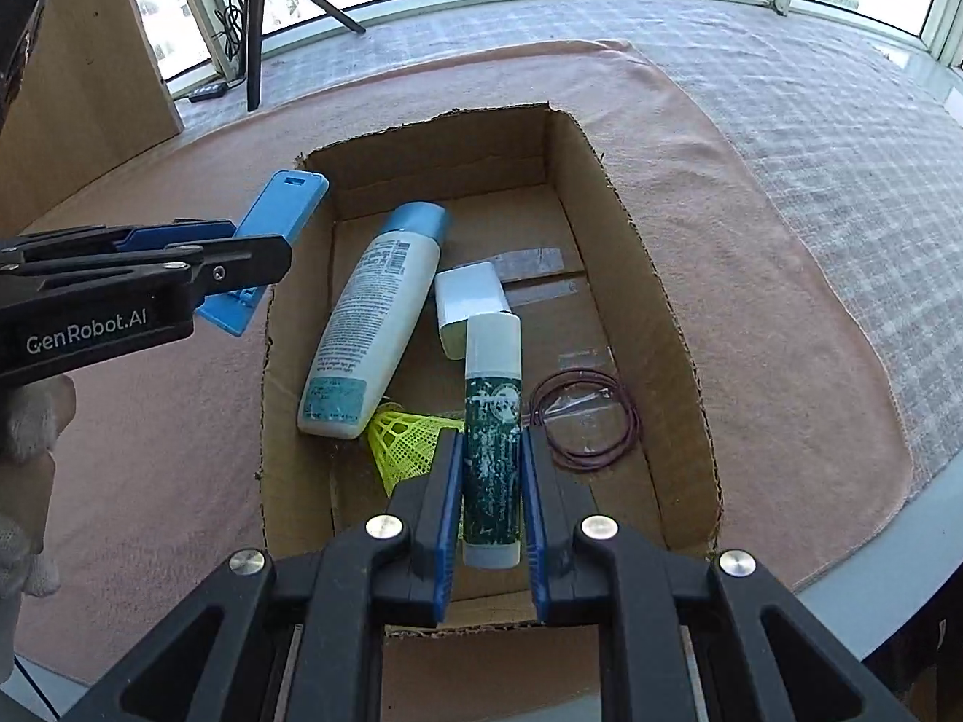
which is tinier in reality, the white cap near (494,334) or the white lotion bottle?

The white cap

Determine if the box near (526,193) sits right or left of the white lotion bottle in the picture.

Right

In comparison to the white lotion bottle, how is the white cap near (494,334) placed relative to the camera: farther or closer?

Closer

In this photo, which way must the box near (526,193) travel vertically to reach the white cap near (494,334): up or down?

Down

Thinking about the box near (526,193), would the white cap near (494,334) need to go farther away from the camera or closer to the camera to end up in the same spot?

Farther

